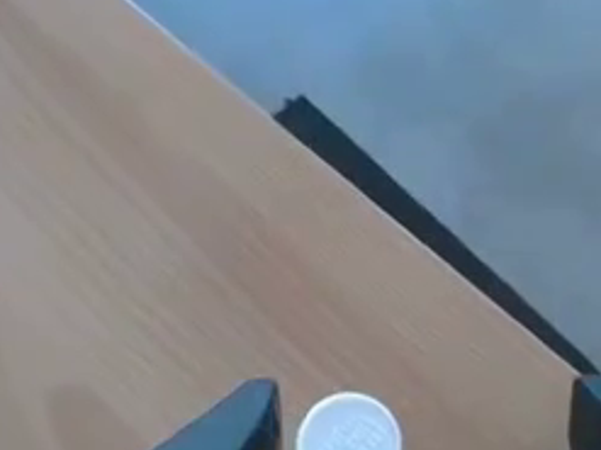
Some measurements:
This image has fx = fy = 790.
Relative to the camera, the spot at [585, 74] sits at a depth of 1.54 m.
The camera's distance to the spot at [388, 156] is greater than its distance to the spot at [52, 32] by 1.14 m.
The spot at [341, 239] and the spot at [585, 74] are 1.41 m apart.
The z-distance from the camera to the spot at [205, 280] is 0.28 m.
